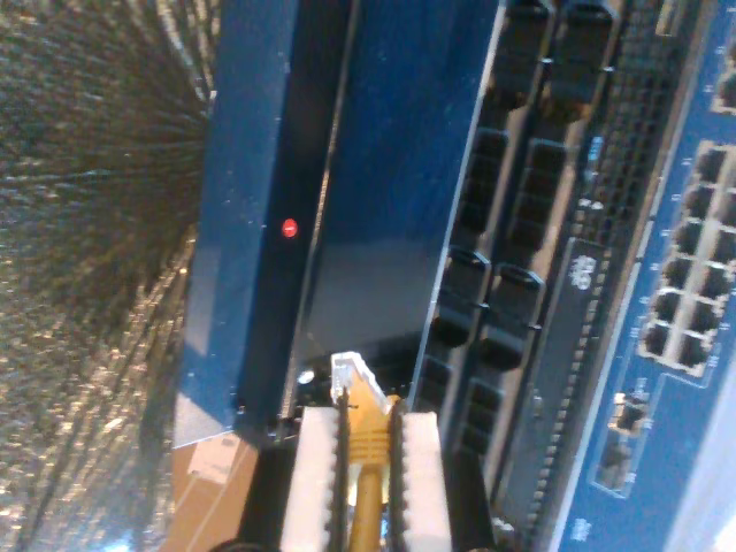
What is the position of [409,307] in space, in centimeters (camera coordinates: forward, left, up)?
(57.1, -2.7, -2.8)

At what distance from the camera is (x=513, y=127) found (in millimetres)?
300

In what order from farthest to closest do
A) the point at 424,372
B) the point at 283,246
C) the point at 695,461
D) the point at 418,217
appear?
the point at 418,217 → the point at 283,246 → the point at 424,372 → the point at 695,461

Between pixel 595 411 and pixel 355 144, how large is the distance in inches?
9.28

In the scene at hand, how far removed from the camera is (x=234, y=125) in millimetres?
365

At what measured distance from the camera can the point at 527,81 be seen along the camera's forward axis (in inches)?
11.61

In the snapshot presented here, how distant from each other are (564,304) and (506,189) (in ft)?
0.181

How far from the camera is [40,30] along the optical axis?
260 mm

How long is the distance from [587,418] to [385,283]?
0.253 m

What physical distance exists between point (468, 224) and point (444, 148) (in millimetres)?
228

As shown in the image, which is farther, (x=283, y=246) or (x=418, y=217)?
(x=418, y=217)

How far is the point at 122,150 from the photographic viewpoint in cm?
30.2

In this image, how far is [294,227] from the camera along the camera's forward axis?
0.414 meters

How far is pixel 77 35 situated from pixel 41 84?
0.077 feet

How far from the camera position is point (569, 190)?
287 mm

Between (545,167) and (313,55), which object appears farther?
(313,55)

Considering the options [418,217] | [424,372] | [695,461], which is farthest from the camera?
[418,217]

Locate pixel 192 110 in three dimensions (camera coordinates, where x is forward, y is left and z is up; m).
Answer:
(0.322, 0.084, 0.074)

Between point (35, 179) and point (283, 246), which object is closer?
point (35, 179)

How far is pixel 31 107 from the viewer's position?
267mm

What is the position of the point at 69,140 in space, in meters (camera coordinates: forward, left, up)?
(0.283, 0.123, 0.053)

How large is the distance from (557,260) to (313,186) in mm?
163

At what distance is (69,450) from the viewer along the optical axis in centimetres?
31.5
